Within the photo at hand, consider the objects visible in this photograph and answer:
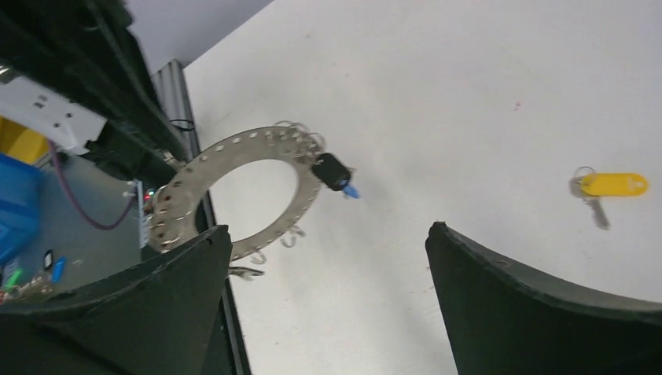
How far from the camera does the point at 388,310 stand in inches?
13.67

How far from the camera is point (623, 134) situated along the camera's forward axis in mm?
320

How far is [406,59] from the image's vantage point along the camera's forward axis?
469mm

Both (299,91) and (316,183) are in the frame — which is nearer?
(316,183)

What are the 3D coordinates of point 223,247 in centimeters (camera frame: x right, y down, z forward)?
(-4.4, 2.4, 13.8)

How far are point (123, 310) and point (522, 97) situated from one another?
0.419 metres

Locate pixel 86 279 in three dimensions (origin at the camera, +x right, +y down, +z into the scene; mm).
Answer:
(-421, 158, 576)

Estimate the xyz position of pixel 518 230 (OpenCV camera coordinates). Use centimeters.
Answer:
(18.2, 4.2, 32.6)

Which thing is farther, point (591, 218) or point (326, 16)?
point (326, 16)

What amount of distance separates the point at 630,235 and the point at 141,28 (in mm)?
829

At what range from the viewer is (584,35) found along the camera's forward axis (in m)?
0.374

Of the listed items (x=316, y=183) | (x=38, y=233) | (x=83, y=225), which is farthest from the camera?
(x=38, y=233)

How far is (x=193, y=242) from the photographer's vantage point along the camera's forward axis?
11.6 cm

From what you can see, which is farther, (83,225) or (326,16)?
(83,225)

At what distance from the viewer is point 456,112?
1.326 feet

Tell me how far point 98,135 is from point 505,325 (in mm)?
565

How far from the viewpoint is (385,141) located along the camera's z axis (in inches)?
16.94

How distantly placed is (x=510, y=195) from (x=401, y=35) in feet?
0.927

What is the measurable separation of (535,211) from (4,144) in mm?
3077

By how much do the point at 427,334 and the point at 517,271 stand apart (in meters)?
0.264

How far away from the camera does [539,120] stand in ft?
1.179

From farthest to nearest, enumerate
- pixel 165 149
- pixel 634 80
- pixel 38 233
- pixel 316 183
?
pixel 38 233 > pixel 634 80 > pixel 316 183 > pixel 165 149

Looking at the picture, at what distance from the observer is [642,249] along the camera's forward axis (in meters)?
0.281
